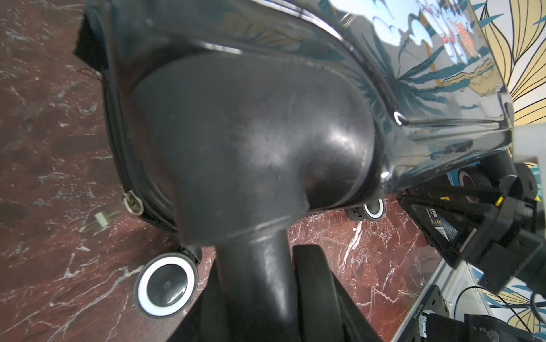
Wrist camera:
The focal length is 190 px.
Out of the surface at x=150, y=314 and the surface at x=335, y=305, the one further from the camera is the surface at x=150, y=314.
Depth comparison of the surface at x=67, y=269 and the surface at x=496, y=197: the farther is the surface at x=496, y=197.
From the look of it, the surface at x=78, y=97 is 21.8cm from the camera.
In this photo, of the surface at x=85, y=148 and the surface at x=55, y=323, the one closer to the camera is the surface at x=55, y=323.
distance from the surface at x=78, y=97 to the surface at x=150, y=314 is roughly 23.3cm
